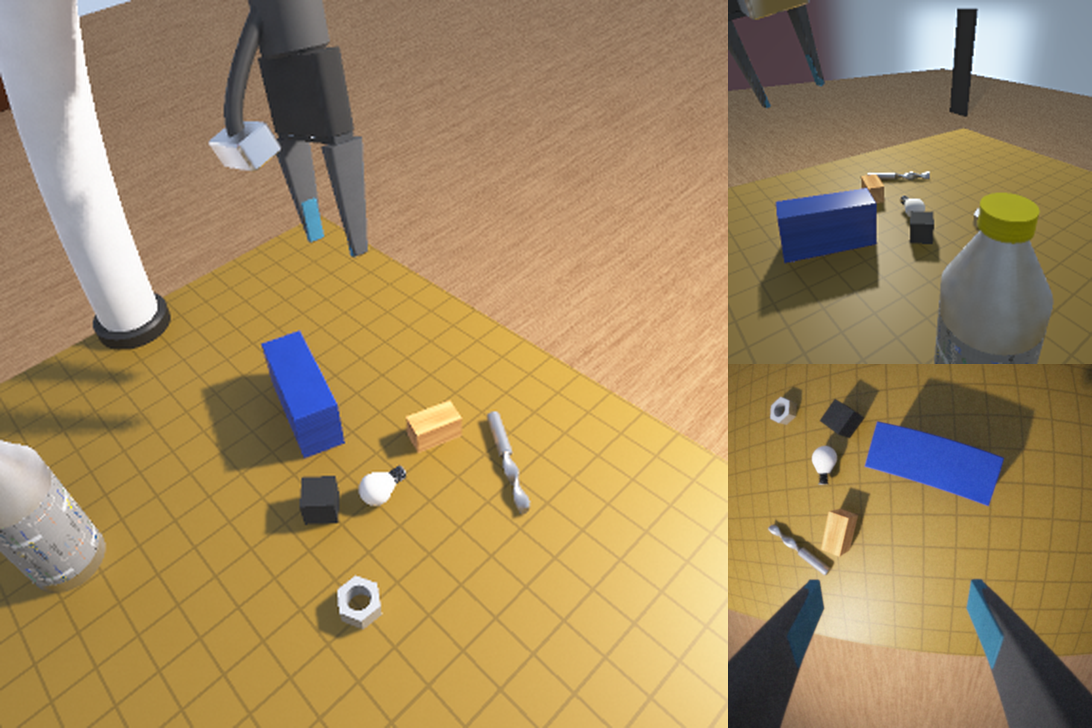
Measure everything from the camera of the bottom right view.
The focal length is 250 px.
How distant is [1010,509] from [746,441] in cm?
37.6

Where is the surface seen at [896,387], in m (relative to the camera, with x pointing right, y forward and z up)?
(-0.013, 0.237, 0.178)

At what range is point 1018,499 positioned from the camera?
0.244 meters

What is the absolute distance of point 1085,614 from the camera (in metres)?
0.256

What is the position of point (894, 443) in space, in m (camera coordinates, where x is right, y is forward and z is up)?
(-0.012, 0.196, 0.087)

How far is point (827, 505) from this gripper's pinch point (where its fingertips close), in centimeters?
22.1

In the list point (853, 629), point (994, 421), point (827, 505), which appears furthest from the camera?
point (853, 629)

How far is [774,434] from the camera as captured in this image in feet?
0.916

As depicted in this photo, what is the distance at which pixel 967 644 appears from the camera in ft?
0.980

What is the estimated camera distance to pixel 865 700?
1.328m

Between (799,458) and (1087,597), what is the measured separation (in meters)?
0.407

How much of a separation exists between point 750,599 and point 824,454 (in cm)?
30.1

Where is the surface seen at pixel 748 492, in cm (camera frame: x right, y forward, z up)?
(-24.5, 31.1, 8.4)

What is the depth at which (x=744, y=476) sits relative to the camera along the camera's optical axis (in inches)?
12.03

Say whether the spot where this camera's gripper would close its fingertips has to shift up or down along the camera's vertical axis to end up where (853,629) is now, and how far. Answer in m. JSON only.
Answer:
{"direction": "down", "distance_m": 0.098}

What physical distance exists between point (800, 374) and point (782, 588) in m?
0.317

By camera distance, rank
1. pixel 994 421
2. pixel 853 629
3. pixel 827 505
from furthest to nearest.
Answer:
pixel 853 629 → pixel 827 505 → pixel 994 421

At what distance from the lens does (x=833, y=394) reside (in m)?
0.251

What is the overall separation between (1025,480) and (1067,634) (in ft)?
0.678

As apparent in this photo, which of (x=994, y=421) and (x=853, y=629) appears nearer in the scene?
(x=994, y=421)

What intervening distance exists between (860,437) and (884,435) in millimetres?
79

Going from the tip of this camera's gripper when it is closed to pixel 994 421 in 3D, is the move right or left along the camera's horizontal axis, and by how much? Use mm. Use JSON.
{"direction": "right", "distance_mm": 98}

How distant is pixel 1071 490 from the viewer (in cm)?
22.8

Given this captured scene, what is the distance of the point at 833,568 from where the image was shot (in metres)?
0.310
